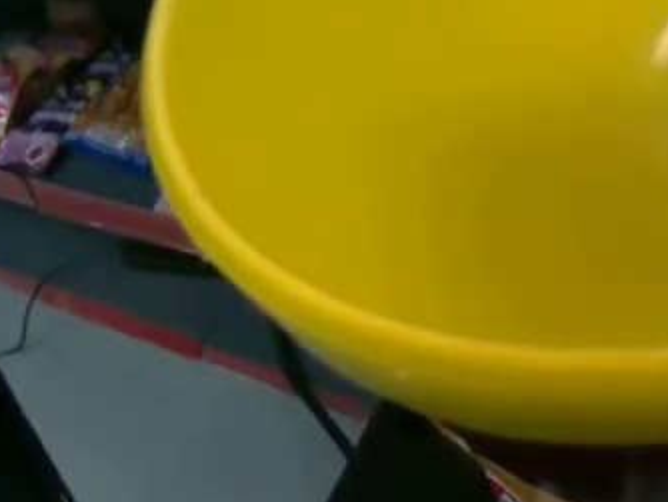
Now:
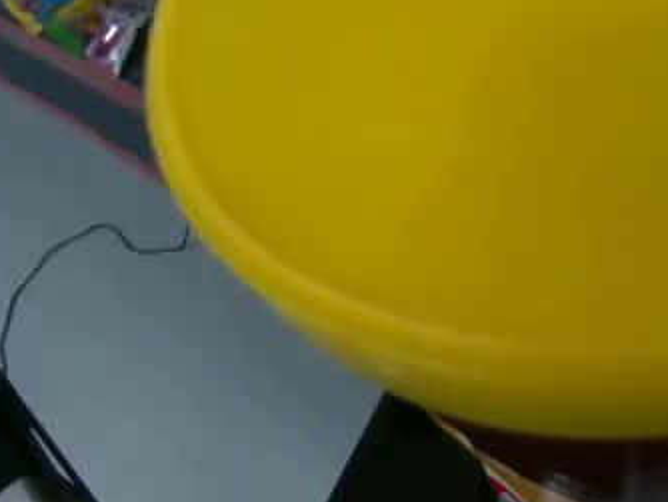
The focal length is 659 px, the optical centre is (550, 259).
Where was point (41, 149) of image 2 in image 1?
out of view
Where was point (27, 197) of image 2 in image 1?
out of view
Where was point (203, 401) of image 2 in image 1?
out of view
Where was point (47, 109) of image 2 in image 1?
out of view
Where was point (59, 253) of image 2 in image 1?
out of view
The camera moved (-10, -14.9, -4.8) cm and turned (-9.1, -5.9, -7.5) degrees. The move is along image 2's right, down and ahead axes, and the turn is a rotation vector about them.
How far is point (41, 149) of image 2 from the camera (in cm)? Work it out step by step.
In image 1: out of view, so can't triangulate
Depth ~ 168.2 cm
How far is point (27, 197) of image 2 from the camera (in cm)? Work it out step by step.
In image 1: out of view, so can't triangulate
Depth ~ 162.6 cm
